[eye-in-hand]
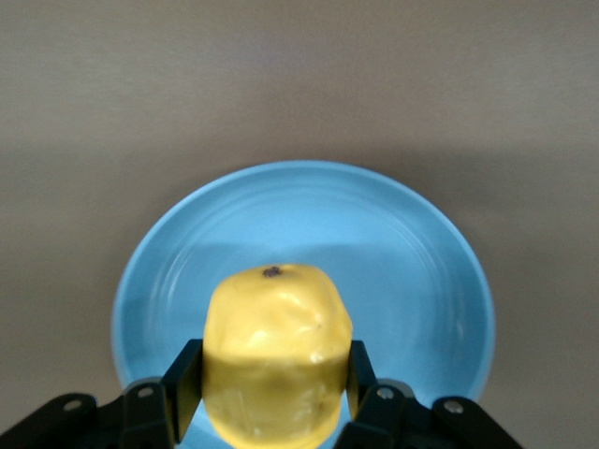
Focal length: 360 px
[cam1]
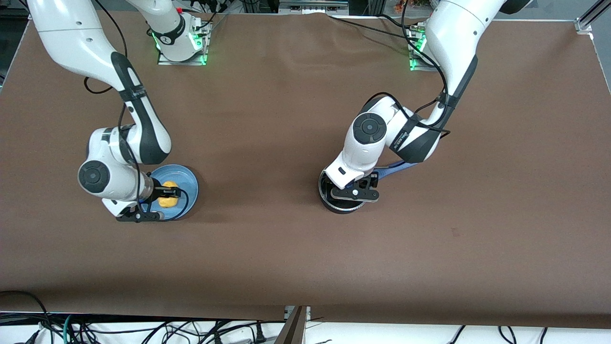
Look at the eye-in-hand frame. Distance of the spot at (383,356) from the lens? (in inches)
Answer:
About 8.6in.
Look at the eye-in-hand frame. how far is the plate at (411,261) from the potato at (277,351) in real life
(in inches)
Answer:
About 3.9in.
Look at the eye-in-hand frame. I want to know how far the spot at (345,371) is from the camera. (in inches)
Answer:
About 5.7in.
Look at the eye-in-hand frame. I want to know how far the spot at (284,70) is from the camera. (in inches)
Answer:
About 7.2in.
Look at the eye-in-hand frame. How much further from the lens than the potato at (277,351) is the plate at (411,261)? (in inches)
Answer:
About 2.6in.
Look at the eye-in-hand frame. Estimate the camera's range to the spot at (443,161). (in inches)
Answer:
About 7.7in.
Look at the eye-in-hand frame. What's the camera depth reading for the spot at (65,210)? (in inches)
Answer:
About 8.0in.
